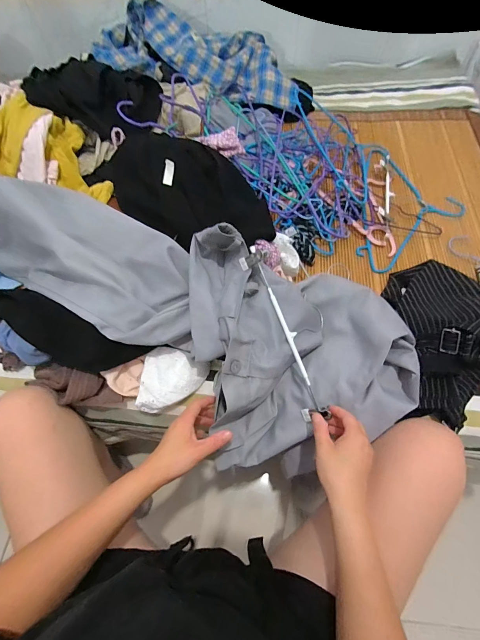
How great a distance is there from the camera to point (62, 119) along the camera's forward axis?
603 mm

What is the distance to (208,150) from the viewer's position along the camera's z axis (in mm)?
563

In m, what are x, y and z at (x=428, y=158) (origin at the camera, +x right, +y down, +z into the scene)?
(0.515, -0.440, 0.868)

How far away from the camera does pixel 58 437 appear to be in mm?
494

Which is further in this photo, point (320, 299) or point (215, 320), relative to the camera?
point (320, 299)

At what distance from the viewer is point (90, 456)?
1.700 feet

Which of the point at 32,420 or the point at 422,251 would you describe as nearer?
the point at 32,420

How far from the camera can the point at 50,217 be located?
0.538 metres

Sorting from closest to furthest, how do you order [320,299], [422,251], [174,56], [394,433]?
[394,433] < [320,299] < [422,251] < [174,56]

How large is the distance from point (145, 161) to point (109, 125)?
171 mm

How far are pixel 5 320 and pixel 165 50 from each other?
90.8 centimetres

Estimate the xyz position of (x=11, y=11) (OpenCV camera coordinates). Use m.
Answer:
(-0.778, -1.047, 1.061)

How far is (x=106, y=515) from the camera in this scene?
365 millimetres

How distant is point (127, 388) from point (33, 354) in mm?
169

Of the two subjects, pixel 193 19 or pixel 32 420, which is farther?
pixel 193 19

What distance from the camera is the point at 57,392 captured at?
536 mm

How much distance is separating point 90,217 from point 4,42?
115.9 centimetres

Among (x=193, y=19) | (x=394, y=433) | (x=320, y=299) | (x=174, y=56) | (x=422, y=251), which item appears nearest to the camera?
(x=394, y=433)

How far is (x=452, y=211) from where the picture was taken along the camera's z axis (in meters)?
0.759

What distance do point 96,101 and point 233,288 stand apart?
0.483m

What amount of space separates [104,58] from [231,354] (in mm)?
1029

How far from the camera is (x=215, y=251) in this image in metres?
0.533

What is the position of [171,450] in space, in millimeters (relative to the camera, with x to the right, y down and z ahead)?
(-95, 180, 420)
